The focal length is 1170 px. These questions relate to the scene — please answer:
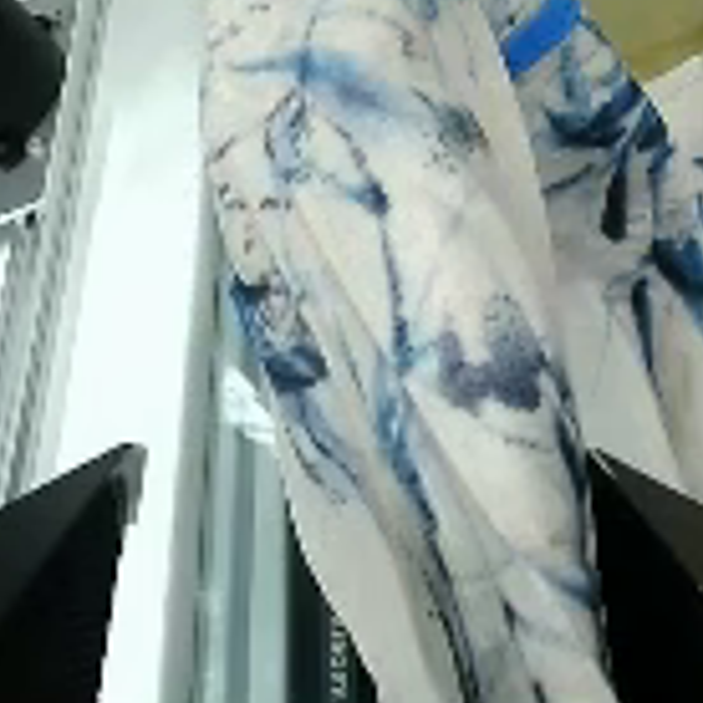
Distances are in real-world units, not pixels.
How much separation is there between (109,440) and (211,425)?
0.155 feet

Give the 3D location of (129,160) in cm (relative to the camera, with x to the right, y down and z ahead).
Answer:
(-11.2, -9.7, 59.0)

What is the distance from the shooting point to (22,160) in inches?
23.47

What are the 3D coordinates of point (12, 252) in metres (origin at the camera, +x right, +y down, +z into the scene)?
(-0.167, -0.049, 0.577)

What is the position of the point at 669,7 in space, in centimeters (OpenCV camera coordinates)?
(12.5, -13.5, 45.8)

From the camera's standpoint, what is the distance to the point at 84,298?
0.55m

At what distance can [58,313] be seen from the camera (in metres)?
0.55

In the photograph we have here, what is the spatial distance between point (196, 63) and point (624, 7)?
23.7 centimetres

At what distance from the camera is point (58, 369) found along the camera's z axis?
526mm

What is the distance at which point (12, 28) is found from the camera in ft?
1.97

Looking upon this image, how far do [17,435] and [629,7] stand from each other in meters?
0.31

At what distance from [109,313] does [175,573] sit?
14.8 cm

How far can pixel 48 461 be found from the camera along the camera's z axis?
1.625 ft

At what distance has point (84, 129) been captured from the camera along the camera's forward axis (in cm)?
61.6

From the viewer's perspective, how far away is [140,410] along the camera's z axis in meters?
0.49

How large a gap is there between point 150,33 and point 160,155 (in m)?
0.11

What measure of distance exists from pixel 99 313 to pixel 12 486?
93mm

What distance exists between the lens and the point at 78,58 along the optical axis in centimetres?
64.4
